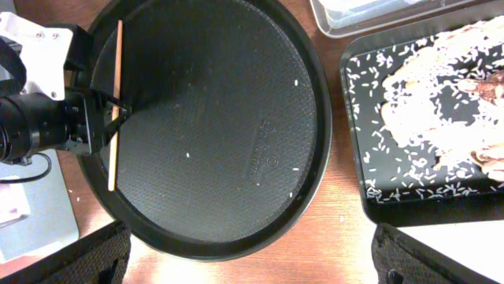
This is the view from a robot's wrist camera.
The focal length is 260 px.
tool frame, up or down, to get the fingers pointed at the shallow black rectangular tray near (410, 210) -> down
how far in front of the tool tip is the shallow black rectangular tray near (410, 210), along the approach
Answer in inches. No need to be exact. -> 6
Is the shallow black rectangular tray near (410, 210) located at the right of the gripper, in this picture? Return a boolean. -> True
